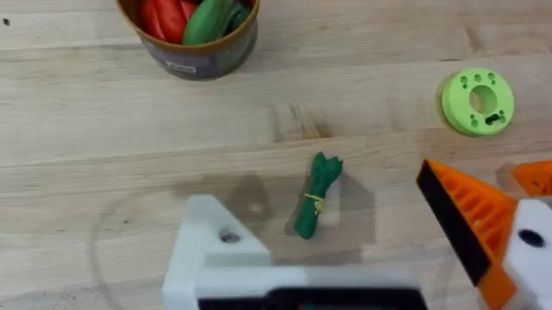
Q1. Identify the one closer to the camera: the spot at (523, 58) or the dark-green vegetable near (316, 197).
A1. Closer: the dark-green vegetable near (316, 197)

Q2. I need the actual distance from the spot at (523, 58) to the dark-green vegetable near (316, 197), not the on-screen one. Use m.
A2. About 0.354 metres apart.

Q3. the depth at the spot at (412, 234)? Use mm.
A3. It's about 382 millimetres away.

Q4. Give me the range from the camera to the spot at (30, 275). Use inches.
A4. Depth: 13.2 inches.

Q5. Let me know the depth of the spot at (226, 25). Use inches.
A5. The camera is 12.6 inches from the spot at (226, 25).

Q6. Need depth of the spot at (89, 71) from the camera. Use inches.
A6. 14.7 inches, roughly.

